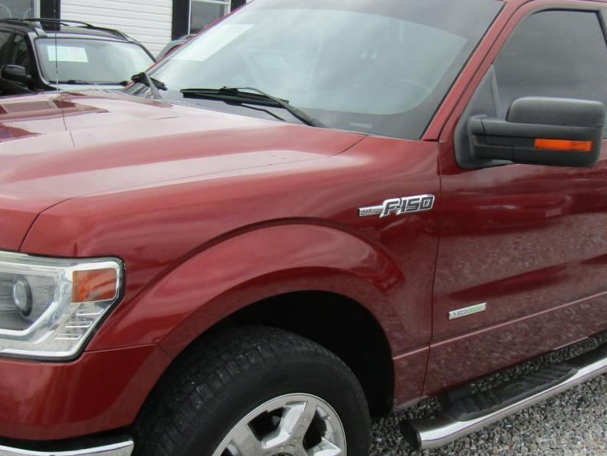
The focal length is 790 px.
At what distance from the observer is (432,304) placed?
8.55 ft

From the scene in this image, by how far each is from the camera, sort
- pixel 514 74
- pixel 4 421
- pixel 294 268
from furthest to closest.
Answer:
pixel 514 74
pixel 294 268
pixel 4 421

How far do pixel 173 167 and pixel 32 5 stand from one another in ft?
38.6

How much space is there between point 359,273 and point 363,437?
54cm

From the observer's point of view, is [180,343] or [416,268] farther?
[416,268]

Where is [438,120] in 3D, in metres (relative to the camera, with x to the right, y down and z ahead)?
(0.44, -0.35, 2.59)

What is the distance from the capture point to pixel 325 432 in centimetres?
238

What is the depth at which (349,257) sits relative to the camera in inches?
89.7

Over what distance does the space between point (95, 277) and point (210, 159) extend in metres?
0.57

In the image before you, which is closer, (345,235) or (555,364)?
(345,235)

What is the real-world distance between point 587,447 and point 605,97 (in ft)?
5.06

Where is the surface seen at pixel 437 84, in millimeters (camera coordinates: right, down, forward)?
(456, -487, 2703)

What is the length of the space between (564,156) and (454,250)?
0.47 m

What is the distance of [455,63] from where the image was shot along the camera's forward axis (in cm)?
276

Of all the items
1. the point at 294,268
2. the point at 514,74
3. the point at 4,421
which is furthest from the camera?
the point at 514,74

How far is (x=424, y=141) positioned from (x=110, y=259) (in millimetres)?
1158

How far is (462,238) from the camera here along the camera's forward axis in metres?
2.63

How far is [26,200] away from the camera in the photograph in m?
1.85

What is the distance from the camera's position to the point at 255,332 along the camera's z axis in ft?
7.25

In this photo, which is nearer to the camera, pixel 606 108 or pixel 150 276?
pixel 150 276

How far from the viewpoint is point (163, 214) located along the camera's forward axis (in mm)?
1924

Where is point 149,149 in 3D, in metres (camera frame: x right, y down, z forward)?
(-0.44, -0.22, 2.25)

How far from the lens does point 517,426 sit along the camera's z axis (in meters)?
3.67
